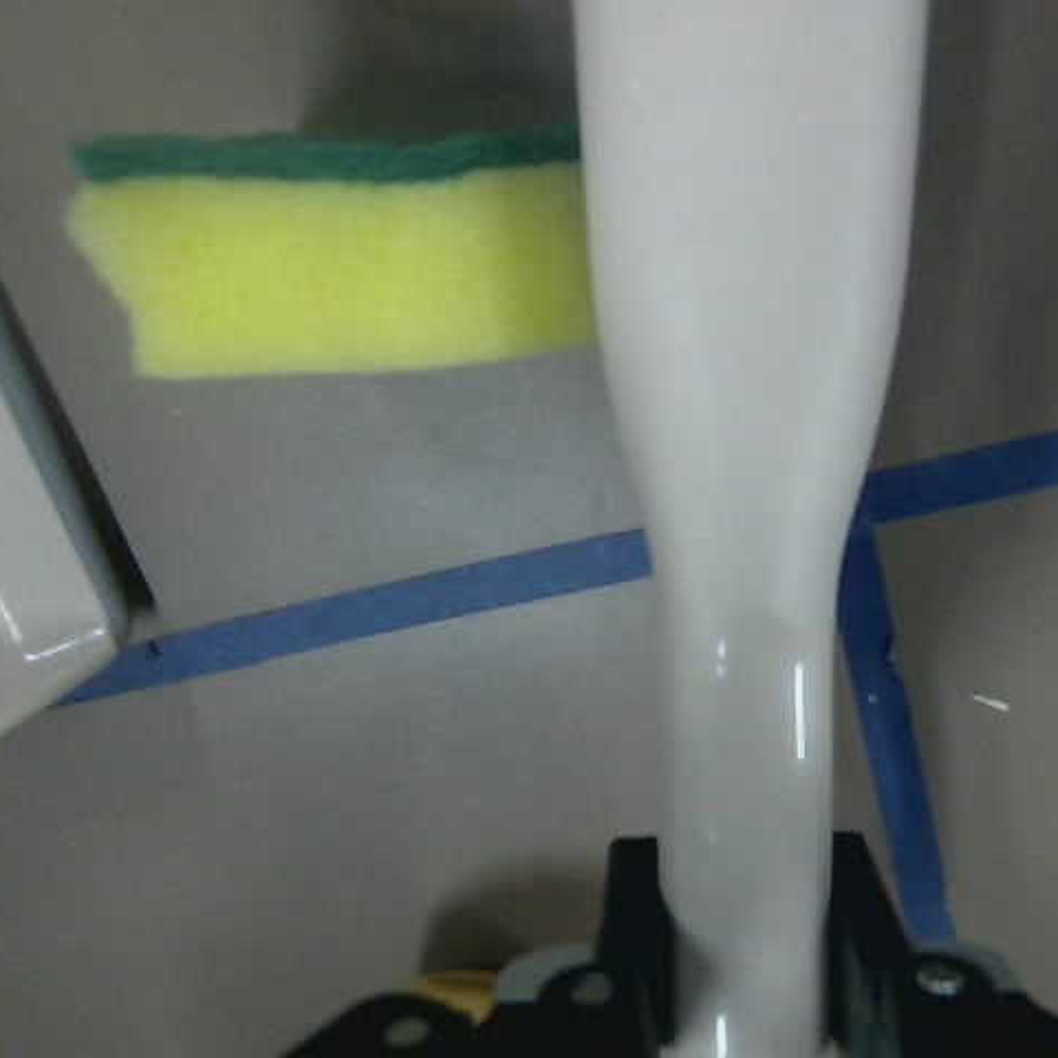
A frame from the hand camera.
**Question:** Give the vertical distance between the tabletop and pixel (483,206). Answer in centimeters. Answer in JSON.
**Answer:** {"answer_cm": 3.1}

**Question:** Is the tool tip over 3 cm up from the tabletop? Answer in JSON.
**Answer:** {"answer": true}

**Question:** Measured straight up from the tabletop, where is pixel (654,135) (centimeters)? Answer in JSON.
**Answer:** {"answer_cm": 6.2}

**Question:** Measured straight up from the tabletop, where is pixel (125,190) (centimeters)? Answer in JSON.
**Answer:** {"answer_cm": 3.0}

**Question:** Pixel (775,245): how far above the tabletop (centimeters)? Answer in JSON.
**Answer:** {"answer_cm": 6.2}

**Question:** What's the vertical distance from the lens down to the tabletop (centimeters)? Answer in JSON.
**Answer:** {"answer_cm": 17.5}

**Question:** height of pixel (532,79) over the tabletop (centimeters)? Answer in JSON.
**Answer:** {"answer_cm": 0.0}

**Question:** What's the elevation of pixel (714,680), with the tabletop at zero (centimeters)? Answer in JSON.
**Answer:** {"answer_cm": 6.6}

